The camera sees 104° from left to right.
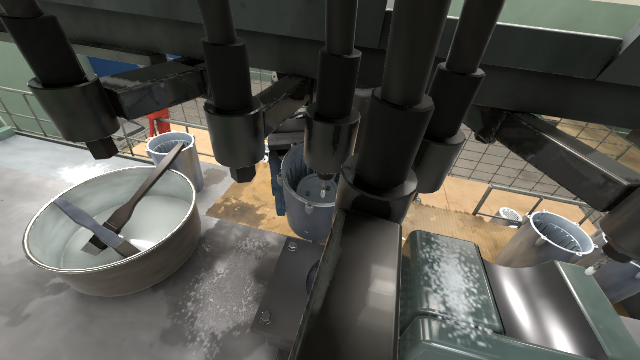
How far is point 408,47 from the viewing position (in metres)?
0.08

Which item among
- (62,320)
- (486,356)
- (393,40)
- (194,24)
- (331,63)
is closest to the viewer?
(393,40)

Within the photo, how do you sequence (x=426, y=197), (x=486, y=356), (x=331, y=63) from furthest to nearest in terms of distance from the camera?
(x=426, y=197) → (x=486, y=356) → (x=331, y=63)

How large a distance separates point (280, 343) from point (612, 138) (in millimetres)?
3271

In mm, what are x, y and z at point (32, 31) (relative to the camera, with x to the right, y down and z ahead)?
(-187, -97, 163)

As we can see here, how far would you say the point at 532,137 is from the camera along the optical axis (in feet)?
0.74

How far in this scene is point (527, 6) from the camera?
2.24 m

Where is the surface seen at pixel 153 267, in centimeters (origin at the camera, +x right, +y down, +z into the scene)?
(-20.8, 11.0, 31.3)

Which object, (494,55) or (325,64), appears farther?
(494,55)

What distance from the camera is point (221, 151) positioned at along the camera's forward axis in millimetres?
189

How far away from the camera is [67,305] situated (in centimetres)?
31.2

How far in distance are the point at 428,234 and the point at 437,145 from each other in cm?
16.8

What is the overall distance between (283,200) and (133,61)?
0.24m

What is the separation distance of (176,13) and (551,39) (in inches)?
13.06

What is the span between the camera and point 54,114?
19.0 cm

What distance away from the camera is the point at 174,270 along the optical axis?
1.141 ft

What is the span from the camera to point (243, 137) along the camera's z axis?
0.18 metres

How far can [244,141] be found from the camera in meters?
0.18

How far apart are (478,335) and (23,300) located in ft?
1.69

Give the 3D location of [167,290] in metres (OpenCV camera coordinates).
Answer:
(-0.205, 0.148, 0.336)

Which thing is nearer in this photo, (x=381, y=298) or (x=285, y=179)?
(x=381, y=298)

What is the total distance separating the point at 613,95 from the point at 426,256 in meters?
0.22

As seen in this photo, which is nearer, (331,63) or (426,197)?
(331,63)
